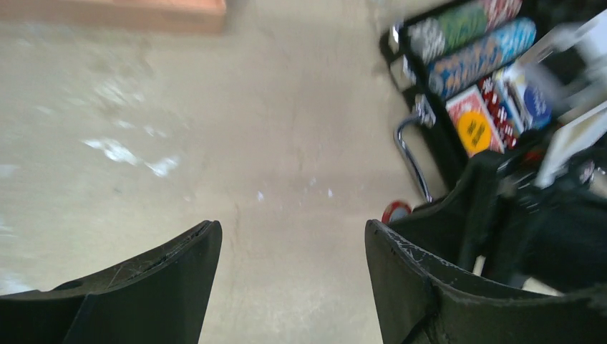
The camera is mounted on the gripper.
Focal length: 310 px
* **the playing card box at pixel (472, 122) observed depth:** 34 cm
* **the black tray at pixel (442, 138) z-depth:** 33 cm
